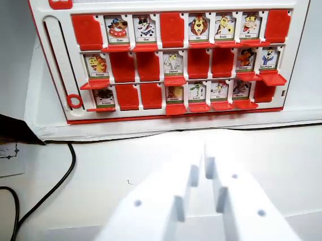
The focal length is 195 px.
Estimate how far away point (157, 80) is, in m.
0.26
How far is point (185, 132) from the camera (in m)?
0.30
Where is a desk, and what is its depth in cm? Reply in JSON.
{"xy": [113, 164], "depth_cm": 28.1}
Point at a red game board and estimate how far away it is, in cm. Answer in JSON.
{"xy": [169, 25], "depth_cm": 23.0}
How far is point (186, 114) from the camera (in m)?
0.29
